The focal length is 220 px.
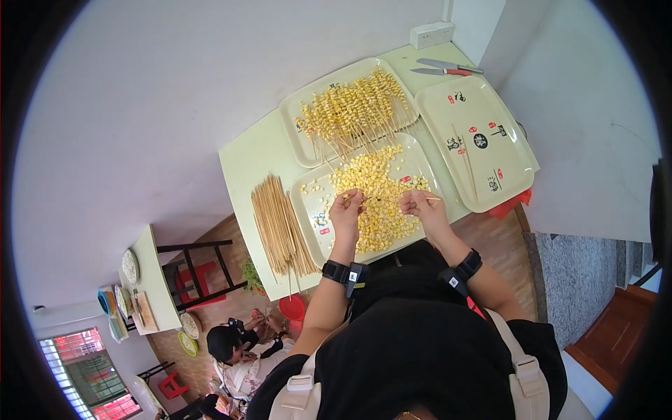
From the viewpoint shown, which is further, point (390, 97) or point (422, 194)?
point (390, 97)

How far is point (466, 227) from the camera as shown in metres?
1.128

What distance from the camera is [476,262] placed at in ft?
1.095

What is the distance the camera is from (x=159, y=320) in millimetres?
817

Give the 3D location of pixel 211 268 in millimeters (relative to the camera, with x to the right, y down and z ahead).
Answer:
(-1105, 471, 1566)

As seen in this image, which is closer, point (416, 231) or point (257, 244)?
point (416, 231)

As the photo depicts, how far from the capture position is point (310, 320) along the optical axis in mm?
370

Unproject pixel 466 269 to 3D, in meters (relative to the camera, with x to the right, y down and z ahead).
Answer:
(0.230, 0.103, 0.341)

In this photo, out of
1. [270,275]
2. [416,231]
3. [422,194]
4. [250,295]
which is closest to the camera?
[422,194]

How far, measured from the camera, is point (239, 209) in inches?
26.31

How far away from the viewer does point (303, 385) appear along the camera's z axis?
182 mm

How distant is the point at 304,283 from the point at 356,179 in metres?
0.335

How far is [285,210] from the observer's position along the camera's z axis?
617mm

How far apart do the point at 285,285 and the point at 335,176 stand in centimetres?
35.9

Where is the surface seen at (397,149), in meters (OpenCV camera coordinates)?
(0.154, -0.173, 0.552)

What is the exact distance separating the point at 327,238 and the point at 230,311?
57.81 inches

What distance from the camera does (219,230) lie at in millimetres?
1431

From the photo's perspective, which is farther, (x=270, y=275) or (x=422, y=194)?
(x=270, y=275)

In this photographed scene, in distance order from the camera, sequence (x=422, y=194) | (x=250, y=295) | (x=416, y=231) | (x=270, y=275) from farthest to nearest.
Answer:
(x=250, y=295), (x=270, y=275), (x=416, y=231), (x=422, y=194)

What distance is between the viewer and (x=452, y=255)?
14.09 inches

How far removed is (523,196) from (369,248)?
86.4 centimetres

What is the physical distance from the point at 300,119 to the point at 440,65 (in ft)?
1.617

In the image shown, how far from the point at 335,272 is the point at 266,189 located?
1.218 feet
